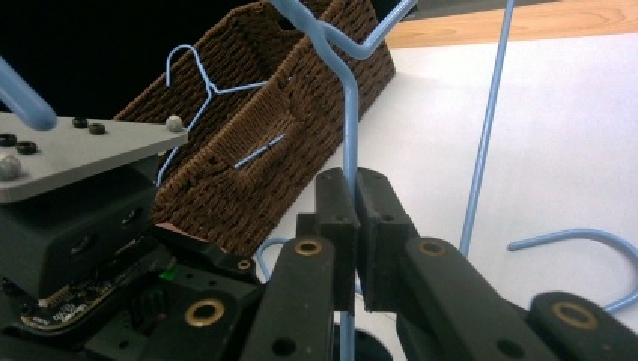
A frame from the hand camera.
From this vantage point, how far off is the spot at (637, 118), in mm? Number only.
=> 223
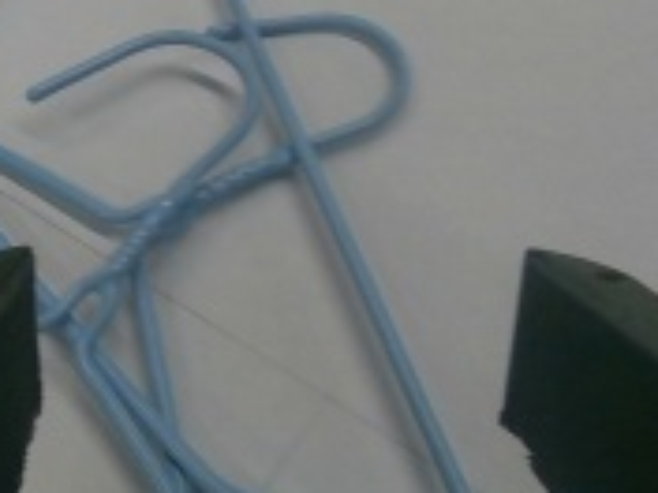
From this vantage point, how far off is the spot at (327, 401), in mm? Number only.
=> 195
